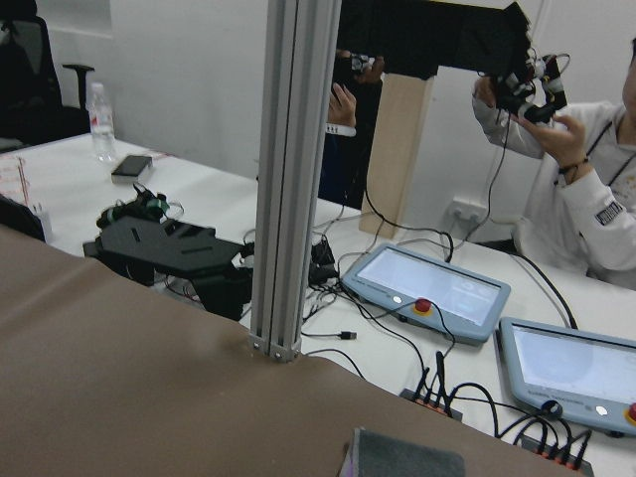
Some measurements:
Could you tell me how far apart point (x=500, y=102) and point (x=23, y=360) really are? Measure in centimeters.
85.0
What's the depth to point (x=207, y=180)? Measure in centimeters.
107.7
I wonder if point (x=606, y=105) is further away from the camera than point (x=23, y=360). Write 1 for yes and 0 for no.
1
